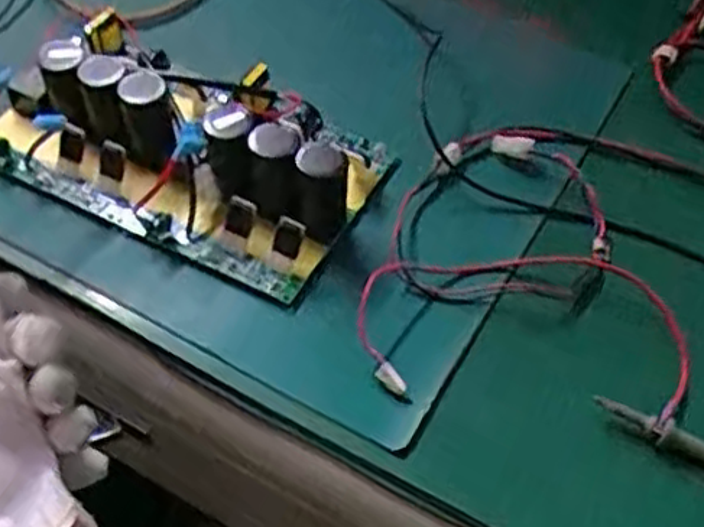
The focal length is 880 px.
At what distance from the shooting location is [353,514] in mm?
458

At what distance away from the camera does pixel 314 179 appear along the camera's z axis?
479mm

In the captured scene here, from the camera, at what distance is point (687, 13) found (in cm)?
66.7

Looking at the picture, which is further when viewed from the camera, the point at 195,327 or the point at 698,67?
the point at 698,67

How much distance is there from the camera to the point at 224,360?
471mm

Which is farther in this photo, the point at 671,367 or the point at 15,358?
the point at 671,367

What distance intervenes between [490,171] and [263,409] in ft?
0.741

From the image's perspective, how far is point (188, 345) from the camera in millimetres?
475

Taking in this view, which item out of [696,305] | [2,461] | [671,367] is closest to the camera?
[2,461]

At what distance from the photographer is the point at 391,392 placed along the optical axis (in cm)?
45.4

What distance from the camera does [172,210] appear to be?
0.528 metres

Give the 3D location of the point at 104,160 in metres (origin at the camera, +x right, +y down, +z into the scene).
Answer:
(-0.154, -0.064, 0.541)

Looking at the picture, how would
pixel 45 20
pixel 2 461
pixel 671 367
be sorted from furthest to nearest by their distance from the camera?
1. pixel 45 20
2. pixel 671 367
3. pixel 2 461

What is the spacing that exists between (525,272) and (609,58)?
23.9 cm

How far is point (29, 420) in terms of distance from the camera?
364mm

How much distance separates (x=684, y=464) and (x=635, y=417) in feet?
0.104

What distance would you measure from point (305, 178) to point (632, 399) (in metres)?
0.206

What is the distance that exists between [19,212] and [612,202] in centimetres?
39.3

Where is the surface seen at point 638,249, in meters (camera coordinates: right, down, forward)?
(0.170, -0.009, 0.524)

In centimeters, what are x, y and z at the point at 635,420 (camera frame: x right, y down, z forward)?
(14.2, 7.9, 44.2)

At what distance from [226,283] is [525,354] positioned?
17.2cm

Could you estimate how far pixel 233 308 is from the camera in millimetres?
494

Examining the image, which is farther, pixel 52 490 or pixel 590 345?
pixel 590 345
